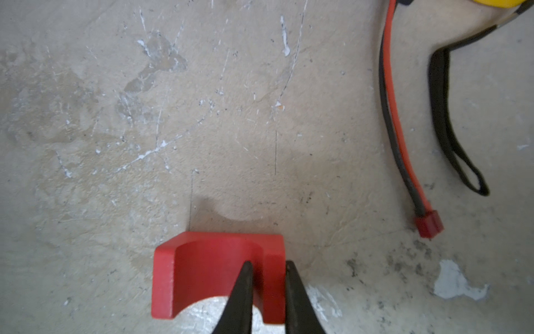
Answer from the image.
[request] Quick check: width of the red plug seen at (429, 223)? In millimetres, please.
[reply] Close to 13 millimetres.
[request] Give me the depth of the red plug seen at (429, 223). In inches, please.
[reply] Around 4.1 inches.
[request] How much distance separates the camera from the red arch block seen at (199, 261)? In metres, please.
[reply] Its depth is about 0.099 metres.
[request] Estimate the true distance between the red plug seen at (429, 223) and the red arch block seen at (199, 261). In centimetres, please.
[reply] 12.7 centimetres
